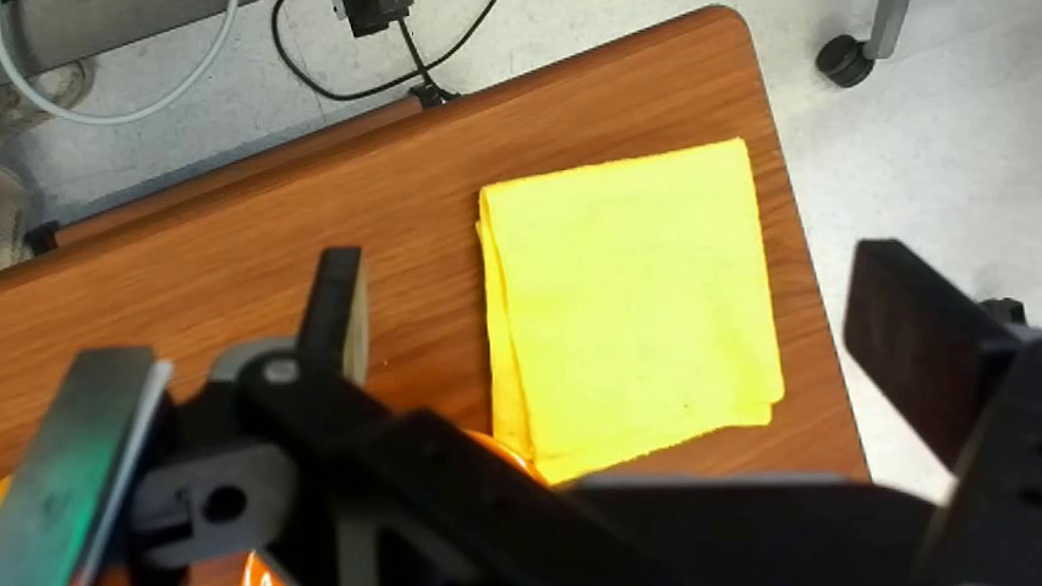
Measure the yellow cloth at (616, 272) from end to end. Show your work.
True span ≈ 15.7 cm
Opposite edges: (597, 165), (649, 451)
Apparent span = √((649 − 597)² + (451 − 165)²) = 291 px
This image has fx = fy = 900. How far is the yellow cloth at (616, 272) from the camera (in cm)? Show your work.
Distance from the camera = focal length × true span ÷ apparent span = 900 × 15.7 ÷ 291 = 48.6 cm
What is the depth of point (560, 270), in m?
0.452
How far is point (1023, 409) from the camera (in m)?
0.099
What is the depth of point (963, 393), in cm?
12.9
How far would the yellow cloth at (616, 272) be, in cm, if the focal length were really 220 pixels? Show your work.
Distance from the camera = focal length × true span ÷ apparent span = 220 × 15.7 ÷ 291 = 11.9 cm
